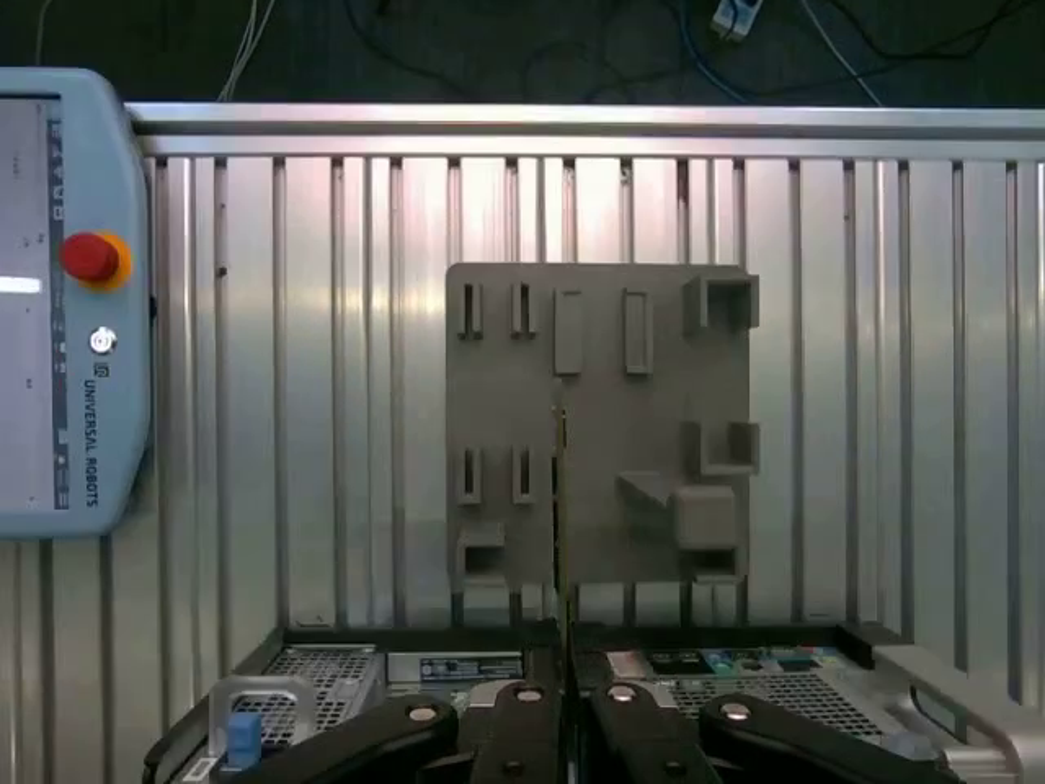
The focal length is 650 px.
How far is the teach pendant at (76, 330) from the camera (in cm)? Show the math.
Physical size ≈ 29.0 cm
Opposite edges: (76, 71), (76, 534)
Size in pixels = 534 − 71 = 463 px
Depth = focal length × physical size / size in pixels = 650 × 29.0 / 463 = 40.7 cm
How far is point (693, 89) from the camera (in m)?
1.282
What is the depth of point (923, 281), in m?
0.453
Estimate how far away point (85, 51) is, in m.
1.264
